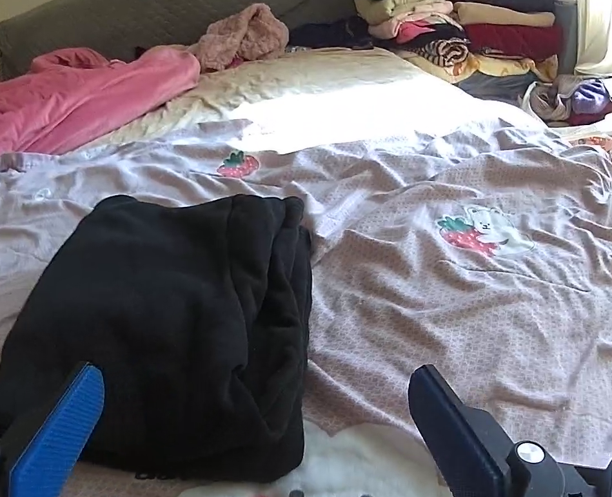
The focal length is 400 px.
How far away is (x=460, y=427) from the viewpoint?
8.1 centimetres

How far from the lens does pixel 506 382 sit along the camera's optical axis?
0.659ft

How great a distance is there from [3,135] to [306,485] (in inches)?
38.47

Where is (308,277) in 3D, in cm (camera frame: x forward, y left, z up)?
(29.2, -0.2, -2.1)

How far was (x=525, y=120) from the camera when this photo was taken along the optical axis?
0.588m

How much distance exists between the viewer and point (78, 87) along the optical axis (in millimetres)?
881

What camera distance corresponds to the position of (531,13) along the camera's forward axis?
132.8 centimetres

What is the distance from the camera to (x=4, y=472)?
0.173 feet

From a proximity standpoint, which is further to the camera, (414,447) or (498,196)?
(498,196)

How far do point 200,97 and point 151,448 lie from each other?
3.452ft

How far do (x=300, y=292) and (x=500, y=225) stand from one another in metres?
0.220

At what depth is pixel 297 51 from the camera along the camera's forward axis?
1.598 meters

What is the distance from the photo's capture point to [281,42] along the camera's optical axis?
1.571m

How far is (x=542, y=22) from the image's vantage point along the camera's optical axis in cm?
132.0

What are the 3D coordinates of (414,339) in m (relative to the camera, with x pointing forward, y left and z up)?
(0.239, -0.070, -0.056)

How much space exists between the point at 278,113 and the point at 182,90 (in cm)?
57.8

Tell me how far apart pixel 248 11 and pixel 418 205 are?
159.2 cm

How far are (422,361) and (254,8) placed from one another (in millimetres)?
1789

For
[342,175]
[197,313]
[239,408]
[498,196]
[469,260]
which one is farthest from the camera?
[342,175]

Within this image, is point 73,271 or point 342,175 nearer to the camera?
point 73,271

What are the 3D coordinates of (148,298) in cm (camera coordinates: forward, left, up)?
(21.8, 9.2, -2.9)

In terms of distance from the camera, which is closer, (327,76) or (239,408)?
(239,408)

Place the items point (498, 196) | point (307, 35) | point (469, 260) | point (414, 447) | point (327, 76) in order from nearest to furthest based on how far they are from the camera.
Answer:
point (414, 447)
point (469, 260)
point (498, 196)
point (327, 76)
point (307, 35)
